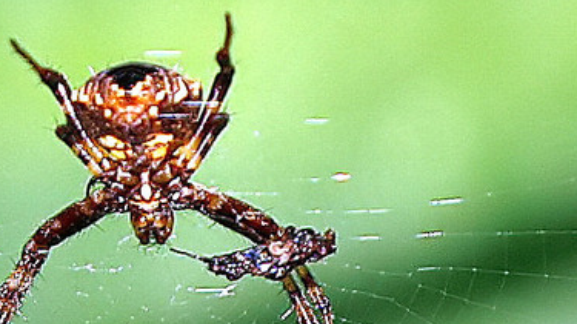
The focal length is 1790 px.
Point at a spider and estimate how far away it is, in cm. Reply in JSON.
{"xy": [150, 189], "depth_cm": 9.9}
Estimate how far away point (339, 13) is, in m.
0.104
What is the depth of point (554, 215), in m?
0.100
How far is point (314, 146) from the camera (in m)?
0.104
